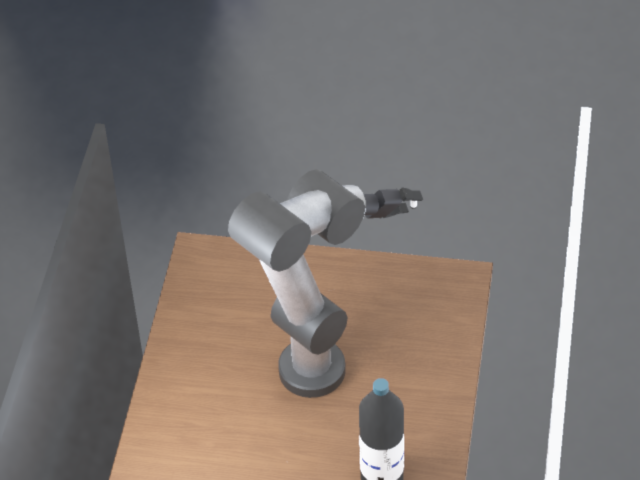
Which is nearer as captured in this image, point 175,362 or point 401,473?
point 401,473

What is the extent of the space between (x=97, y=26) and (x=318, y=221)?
104.45 inches

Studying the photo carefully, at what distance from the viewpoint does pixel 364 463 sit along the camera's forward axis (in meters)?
3.776

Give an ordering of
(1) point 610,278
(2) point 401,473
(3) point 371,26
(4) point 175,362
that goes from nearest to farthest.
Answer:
(2) point 401,473 < (4) point 175,362 < (1) point 610,278 < (3) point 371,26

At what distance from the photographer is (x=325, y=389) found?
3980 mm

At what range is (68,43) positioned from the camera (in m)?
6.122

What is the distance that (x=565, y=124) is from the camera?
580.3 centimetres

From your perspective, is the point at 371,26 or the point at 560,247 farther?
the point at 371,26

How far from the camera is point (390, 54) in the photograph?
603.8 cm

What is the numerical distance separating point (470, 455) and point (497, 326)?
1.466 ft

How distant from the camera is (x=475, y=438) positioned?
5.033 m

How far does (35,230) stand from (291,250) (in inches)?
84.26

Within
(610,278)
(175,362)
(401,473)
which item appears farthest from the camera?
(610,278)

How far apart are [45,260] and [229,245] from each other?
135.0 centimetres

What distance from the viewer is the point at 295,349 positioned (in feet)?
12.923

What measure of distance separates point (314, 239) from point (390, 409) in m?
1.911

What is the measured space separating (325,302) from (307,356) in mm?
139

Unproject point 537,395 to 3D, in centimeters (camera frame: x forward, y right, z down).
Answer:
(512.0, 58.9, 42.1)

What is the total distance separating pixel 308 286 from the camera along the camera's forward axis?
3.751 metres

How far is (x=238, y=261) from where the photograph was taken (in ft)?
13.968

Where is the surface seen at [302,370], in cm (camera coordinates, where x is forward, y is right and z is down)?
(397.8, -3.7, 27.5)

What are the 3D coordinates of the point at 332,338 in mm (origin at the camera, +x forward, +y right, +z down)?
(3899, 26, 203)
